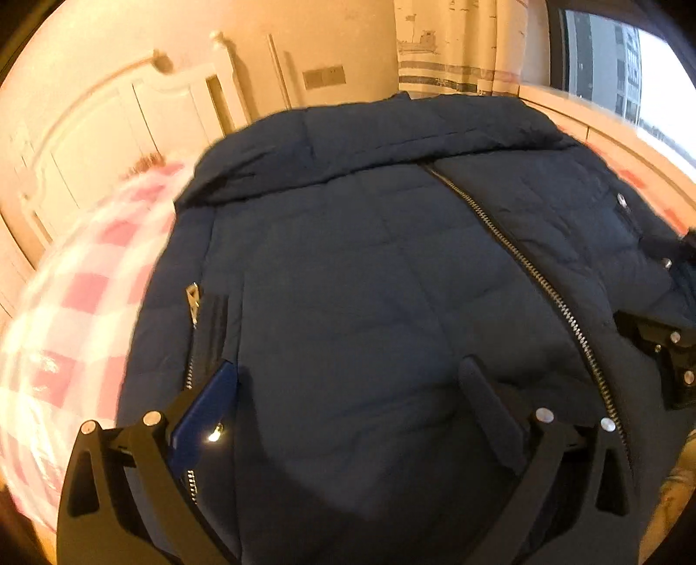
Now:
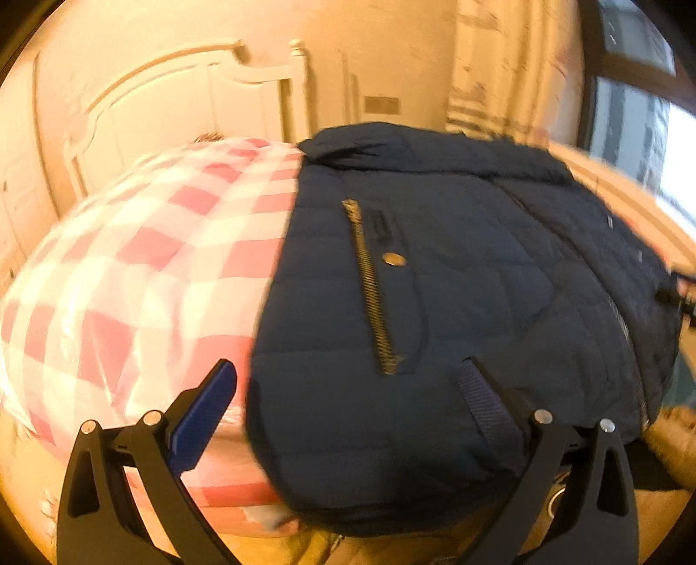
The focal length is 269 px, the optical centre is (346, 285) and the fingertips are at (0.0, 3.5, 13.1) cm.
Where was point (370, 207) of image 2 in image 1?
[217, 291]
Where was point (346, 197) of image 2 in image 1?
[196, 277]
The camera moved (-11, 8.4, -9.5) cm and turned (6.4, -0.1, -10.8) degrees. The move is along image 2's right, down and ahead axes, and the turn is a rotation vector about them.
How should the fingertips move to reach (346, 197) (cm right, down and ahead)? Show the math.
In image 1: (196, 277)
Lens distortion: too large to triangulate
Depth ≈ 27.6 cm
Right of the camera ≈ 0.0 cm
Down from the camera ≈ -9.3 cm
From the fingertips = (right, down, depth) − fingertips = (0.0, -9.3, 27.6) − (0.0, 3.5, 13.1) = (0.0, -12.8, 14.5) cm
If I closed now, would that point be between the fingertips? no
